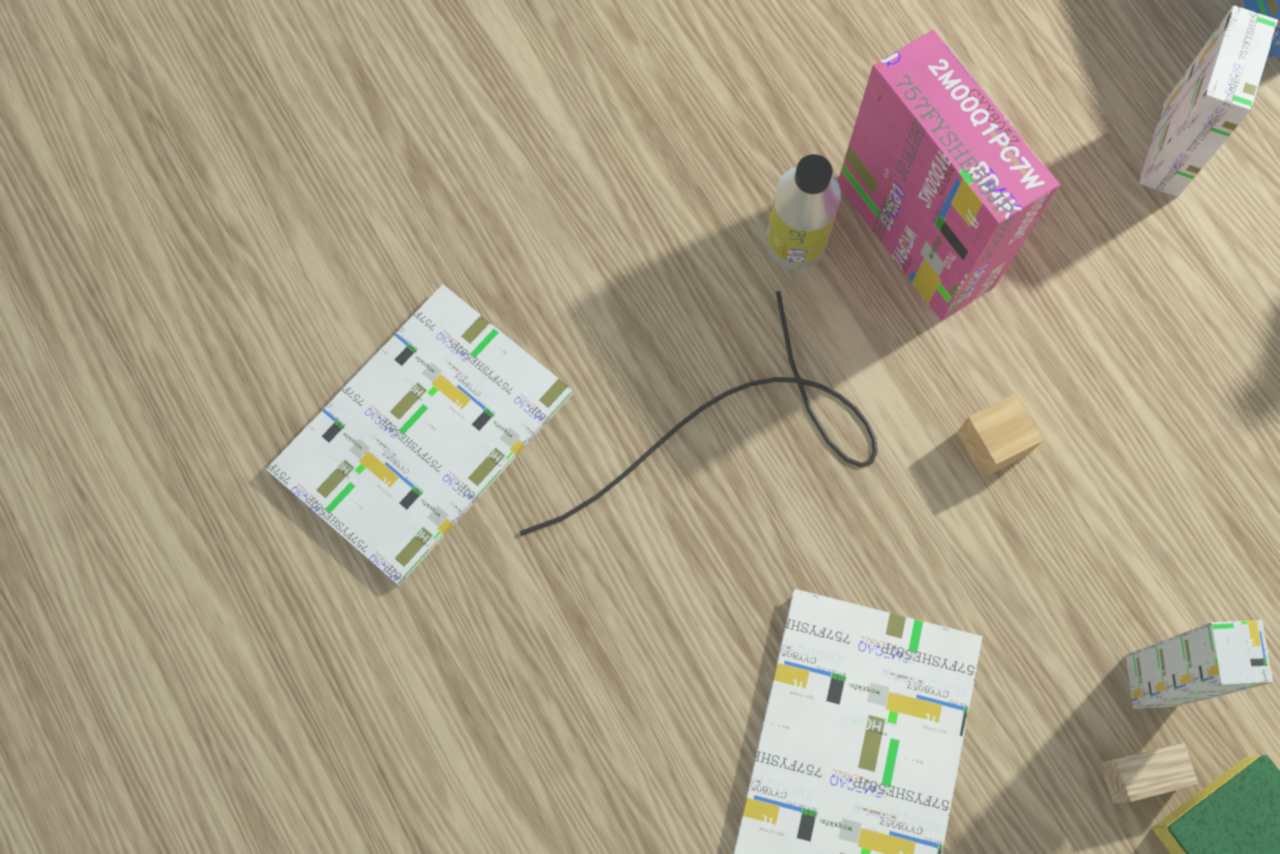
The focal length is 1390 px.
Query: What depth does the camera see the bottle at (803,213) at? Round it.
Result: That's 1.2 m.
Query: Distance of the block at (1149,773) from the lens? Round it.
Result: Roughly 1.1 m from the viewpoint.
Query: Work out how far the box at (942,175) is from the camera's viewpoint. Round it.
Result: Estimated at 1.1 m.
Query: Can you tell how far pixel (1162,784) is from the camera? Round it.
Result: Roughly 1.1 m.
Query: Camera distance of pixel (476,395)? Round it.
Result: Estimated at 1.2 m.
Query: Estimate the distance from the camera to pixel (1223,273). Round it.
Result: 1.3 m, roughly.
Query: Measure the straight-line distance from the block at (1149,773) to the box at (942,175). Round it.
Result: About 0.5 m apart.
